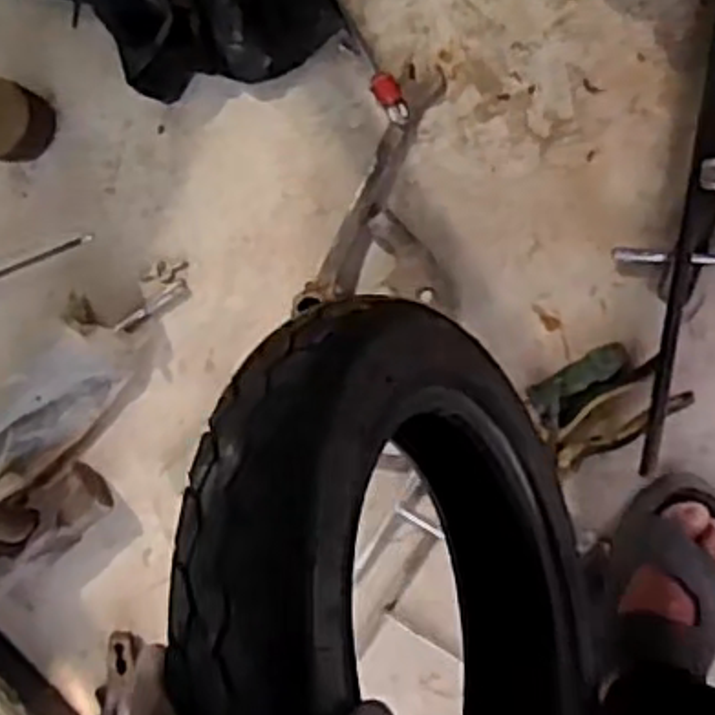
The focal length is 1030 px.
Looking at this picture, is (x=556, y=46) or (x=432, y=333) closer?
(x=432, y=333)

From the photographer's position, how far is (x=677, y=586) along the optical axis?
3.002 feet

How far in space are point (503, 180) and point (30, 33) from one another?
484mm

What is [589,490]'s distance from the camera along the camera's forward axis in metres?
0.99

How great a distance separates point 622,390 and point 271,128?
0.40 m

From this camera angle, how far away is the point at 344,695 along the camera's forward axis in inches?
18.95

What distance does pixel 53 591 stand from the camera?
0.99m

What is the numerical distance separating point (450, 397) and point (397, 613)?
390mm

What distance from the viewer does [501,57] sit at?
0.95 m

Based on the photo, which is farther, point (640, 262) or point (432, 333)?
point (640, 262)

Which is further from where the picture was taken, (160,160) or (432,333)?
(160,160)

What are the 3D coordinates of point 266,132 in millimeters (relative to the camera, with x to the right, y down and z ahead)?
(-88, -217, 962)

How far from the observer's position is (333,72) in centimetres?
95.3

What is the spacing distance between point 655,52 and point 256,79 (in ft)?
1.22

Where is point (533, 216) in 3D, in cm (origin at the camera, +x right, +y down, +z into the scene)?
(16.1, -13.3, 95.6)

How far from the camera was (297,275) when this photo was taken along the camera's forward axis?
96.8 centimetres

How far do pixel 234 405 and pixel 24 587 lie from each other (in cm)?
56.7

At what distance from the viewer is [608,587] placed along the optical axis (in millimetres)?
949

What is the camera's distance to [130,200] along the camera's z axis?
97.2 centimetres

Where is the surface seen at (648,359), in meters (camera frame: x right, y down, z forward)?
(0.258, -0.003, 0.952)

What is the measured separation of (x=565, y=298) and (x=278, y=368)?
0.49 m
